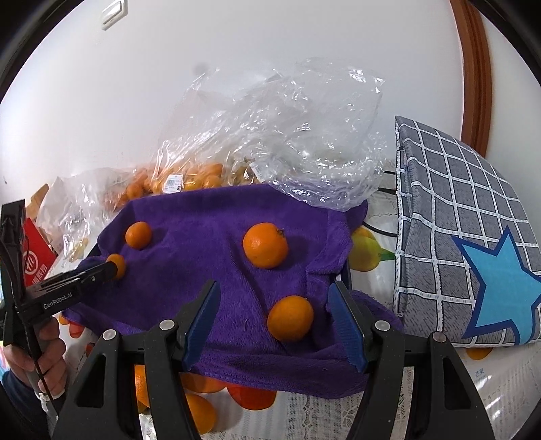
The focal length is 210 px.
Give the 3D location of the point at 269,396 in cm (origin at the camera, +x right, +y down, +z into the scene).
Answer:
(-0.4, 11.8, 11.3)

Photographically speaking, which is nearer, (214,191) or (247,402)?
(247,402)

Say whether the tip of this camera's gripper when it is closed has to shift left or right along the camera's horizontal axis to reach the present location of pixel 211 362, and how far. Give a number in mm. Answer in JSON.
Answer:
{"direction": "left", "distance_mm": 42}

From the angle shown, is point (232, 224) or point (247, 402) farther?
point (232, 224)

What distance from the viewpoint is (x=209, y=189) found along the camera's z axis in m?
0.27

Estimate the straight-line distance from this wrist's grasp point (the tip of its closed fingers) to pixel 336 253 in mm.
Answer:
65

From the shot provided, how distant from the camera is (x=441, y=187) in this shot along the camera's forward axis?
0.625ft

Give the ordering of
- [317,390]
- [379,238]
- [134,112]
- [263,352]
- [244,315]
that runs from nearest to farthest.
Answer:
1. [317,390]
2. [263,352]
3. [244,315]
4. [379,238]
5. [134,112]

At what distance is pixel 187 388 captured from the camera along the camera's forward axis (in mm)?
119

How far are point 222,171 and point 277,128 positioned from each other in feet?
0.40

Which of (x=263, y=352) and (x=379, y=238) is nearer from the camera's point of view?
(x=263, y=352)

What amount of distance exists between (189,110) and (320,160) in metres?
0.26

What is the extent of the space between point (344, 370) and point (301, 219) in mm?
168

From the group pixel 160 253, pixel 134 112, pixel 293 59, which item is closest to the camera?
pixel 160 253

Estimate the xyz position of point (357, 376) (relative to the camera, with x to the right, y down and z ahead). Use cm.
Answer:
(4.9, 8.6, 9.4)

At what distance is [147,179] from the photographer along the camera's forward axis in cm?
38.9

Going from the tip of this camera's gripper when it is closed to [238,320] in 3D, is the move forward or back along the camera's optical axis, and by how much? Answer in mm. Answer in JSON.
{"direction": "forward", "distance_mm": 31}

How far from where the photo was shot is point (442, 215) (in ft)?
0.58

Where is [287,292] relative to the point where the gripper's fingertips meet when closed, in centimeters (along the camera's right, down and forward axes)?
(1.0, 1.6, 4.4)

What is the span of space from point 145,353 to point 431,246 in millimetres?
232

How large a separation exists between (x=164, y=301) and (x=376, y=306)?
0.624ft

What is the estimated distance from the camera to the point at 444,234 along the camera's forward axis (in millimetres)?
167

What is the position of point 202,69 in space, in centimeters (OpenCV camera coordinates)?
(-14.3, -31.8, 30.3)

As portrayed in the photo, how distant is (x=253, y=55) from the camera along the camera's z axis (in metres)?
0.28

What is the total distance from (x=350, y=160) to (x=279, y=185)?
0.301 feet

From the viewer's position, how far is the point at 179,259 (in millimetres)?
222

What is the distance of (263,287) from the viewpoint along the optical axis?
18.1 cm
